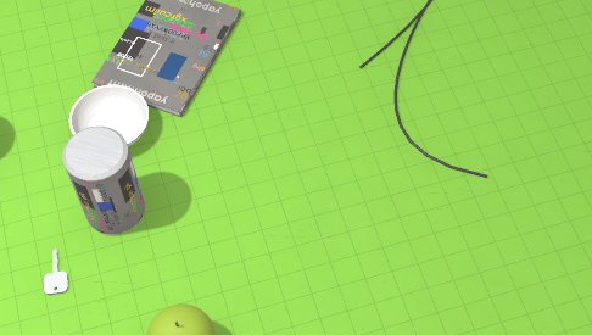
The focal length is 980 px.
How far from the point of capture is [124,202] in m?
1.039

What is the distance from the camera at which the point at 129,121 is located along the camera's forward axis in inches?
45.74

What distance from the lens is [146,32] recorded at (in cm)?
122.5

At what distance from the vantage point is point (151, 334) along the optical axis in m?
0.963

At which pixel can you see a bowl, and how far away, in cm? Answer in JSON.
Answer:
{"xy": [111, 111], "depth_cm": 116.9}

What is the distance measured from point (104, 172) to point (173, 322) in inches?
6.52

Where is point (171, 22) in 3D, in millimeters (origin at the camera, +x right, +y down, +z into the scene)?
(-156, -181, 1233)

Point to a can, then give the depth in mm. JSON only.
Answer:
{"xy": [104, 179], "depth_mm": 987}

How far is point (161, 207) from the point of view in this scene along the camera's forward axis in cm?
110.3

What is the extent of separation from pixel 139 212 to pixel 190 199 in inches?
2.43

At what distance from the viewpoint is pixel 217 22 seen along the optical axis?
48.48 inches

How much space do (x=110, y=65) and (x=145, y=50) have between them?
47 millimetres

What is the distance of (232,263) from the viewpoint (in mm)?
1063

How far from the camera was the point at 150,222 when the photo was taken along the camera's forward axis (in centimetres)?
109.3

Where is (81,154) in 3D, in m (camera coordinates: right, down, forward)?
(-0.217, -0.013, 0.997)

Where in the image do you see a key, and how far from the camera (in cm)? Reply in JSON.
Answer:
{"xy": [55, 278], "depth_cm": 105.4}
